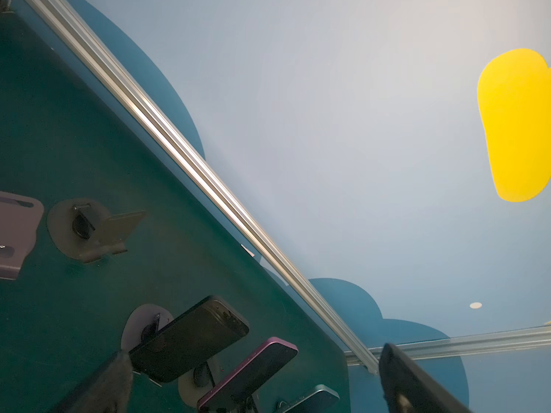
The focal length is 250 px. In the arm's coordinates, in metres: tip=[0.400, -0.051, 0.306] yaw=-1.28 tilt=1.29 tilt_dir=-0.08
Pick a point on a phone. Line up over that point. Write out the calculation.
Phone: pixel (209, 326)
Spot straight below the gripper: (13, 397)
Gap right in the picture ≈ 0.114 m
Gap up in the picture ≈ 0.059 m
Picture right, in the arm's axes = (cos(yaw), sin(yaw)) = (cos(-1.28), sin(-1.28)) = (0.287, -0.958)
Picture up, in the arm's axes = (-sin(yaw), cos(yaw)) = (0.958, 0.287)
Move = gap right × picture right + gap up × picture up = 0.114 × (0.287, -0.958) + 0.059 × (0.958, 0.287) = (0.089, -0.092) m
New position = tip + move = (0.400, -0.051) + (0.089, -0.092) = (0.489, -0.143) m
Distance to move = √(0.089² + (-0.092)²) = 0.128 m
Lined up before moving (within 0.02 m)? 0.128 ≥ 0.02, so no
